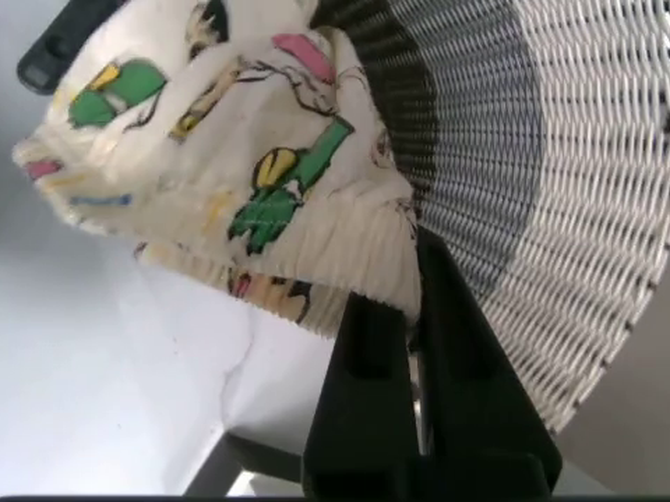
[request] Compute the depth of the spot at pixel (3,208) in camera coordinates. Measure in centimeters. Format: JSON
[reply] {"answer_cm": 52.5}
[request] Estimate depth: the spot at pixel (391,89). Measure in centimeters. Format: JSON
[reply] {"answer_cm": 57.4}
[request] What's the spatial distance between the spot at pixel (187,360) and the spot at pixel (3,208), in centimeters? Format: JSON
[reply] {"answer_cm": 30.3}
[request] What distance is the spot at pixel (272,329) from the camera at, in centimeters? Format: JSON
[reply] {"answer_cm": 73.9}
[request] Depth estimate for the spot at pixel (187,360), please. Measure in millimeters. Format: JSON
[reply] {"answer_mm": 683}
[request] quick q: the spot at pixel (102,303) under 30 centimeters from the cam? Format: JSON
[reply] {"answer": false}
